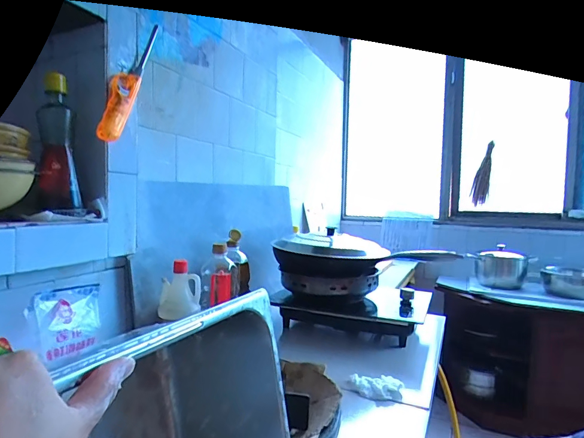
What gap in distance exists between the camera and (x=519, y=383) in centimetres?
170.4

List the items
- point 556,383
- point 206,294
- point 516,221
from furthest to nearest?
point 516,221 → point 556,383 → point 206,294

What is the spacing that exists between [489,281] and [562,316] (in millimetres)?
327

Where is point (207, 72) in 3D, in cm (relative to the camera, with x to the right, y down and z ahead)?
(-23.1, -40.1, 103.1)

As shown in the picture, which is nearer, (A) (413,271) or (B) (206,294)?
(B) (206,294)

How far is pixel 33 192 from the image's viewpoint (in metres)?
0.595

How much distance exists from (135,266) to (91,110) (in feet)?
1.058

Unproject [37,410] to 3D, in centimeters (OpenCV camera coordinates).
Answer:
(-11.6, 8.7, 17.2)

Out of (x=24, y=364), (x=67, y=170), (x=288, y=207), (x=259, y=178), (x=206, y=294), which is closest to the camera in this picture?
(x=24, y=364)

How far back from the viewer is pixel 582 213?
6.088ft

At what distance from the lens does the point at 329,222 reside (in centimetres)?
218.3

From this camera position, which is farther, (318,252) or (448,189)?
(448,189)

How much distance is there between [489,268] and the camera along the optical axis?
178.7cm

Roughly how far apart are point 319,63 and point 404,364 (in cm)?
162.0

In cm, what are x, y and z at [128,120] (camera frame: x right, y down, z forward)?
(-29.7, -17.9, 68.7)

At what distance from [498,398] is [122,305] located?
1.757 m

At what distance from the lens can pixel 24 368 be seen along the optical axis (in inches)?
6.95

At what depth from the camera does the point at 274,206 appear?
1.367m

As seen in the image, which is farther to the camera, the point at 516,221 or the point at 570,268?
the point at 516,221

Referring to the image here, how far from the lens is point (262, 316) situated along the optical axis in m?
0.401

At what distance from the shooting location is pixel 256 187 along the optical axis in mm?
1273

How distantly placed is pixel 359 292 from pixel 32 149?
77.0cm

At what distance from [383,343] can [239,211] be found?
567 millimetres
